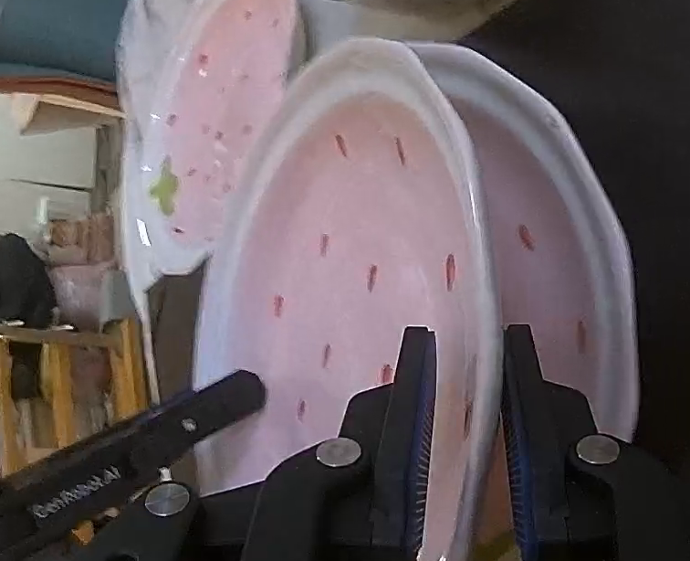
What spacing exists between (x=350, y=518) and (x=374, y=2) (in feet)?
0.516

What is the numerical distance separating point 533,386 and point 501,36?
131mm

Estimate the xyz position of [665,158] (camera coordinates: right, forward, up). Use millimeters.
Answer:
(83, 128, 31)

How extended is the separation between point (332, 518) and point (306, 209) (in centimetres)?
12.9

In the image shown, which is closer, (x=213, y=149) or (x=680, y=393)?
(x=680, y=393)

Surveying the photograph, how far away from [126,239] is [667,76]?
0.422m

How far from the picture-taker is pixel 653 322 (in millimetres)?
130

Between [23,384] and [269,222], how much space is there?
6.876 ft

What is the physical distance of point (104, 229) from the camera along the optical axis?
2205 mm

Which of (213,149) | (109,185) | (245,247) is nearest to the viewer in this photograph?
(245,247)

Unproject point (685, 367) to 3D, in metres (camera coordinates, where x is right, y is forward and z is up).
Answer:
(0.084, 0.122, -0.025)

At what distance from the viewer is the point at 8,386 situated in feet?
5.090

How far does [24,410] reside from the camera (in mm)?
1849

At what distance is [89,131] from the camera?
2425 mm

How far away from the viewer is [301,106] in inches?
6.80

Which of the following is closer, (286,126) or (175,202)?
(286,126)

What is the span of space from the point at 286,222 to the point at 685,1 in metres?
0.148

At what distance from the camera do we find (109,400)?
5.927 feet

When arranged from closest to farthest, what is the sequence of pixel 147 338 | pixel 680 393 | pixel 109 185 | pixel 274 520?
pixel 274 520
pixel 680 393
pixel 147 338
pixel 109 185

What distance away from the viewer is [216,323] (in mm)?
222

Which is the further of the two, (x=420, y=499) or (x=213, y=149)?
(x=213, y=149)

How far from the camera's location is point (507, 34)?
17.0 cm

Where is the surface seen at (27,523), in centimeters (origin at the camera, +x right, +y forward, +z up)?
(-10.0, 14.1, -7.6)
